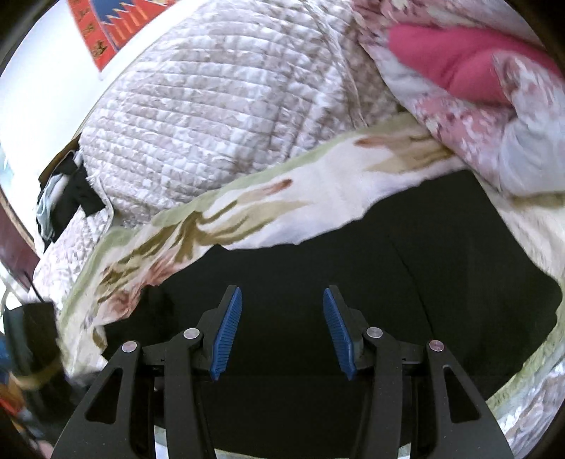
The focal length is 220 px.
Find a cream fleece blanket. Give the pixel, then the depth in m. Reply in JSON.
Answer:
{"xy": [317, 184], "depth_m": 0.317}

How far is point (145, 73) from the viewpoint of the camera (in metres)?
0.37

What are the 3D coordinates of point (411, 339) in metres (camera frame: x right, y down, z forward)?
(0.076, 0.060, 0.100)

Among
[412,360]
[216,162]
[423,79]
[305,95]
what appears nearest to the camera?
[412,360]

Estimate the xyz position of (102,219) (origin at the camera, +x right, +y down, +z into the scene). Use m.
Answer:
(-0.591, -0.056, 0.538)

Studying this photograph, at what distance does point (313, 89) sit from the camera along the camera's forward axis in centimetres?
37.8

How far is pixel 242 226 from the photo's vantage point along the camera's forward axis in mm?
311

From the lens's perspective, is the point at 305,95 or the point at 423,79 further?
the point at 305,95

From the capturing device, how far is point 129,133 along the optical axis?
45.5 centimetres

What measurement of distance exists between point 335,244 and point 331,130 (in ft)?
1.12

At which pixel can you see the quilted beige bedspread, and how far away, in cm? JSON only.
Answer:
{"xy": [211, 117], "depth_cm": 42.8}

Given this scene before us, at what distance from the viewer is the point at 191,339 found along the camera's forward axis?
0.233 feet

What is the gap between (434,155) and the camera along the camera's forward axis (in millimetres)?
239

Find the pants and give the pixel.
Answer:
(353,282)

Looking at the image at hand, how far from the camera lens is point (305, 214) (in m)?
0.27

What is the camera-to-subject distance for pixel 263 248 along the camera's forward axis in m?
0.23

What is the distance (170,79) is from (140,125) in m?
0.15

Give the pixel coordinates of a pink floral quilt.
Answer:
[476, 88]

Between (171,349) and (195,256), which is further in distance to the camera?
(195,256)

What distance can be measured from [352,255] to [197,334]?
0.13m

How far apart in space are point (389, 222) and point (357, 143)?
20.2cm
